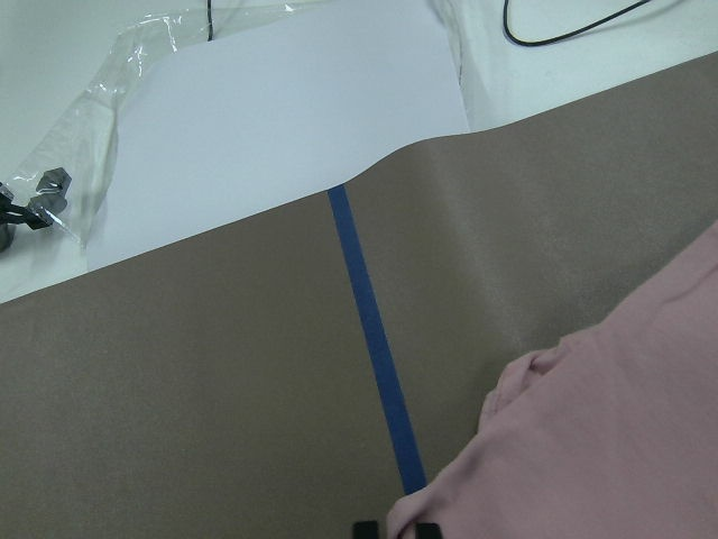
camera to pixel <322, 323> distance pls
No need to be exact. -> 10 inches
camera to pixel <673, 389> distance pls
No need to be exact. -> 8 inches
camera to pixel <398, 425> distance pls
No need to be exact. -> 9 inches
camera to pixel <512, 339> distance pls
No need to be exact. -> 9 inches
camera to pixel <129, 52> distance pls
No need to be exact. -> 23 inches
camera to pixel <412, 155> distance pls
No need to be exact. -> 11 inches
